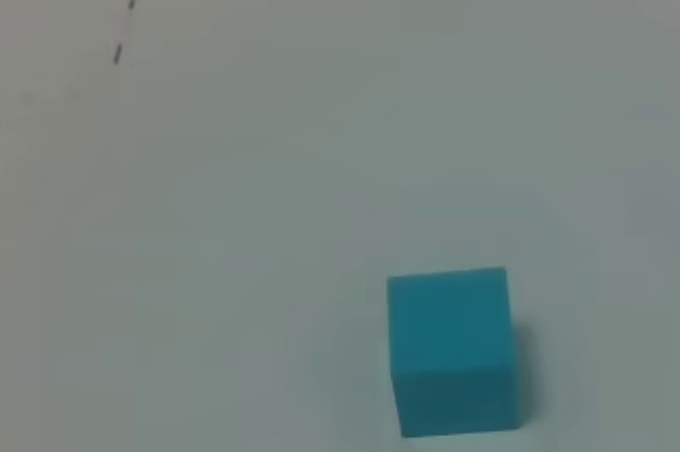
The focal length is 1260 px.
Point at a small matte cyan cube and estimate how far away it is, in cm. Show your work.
Pixel: (451, 325)
Edge pixels: (446, 274), (459, 432)
Span in the image = √((459 − 446)² + (432 − 274)²) = 159 px
True span ≈ 5.5 cm
Distance = focal length × true span / span in the image = 1260 × 5.5 / 159 = 43.6 cm
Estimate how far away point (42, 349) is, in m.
0.47
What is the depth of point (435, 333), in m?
0.41
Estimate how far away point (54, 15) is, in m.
0.60
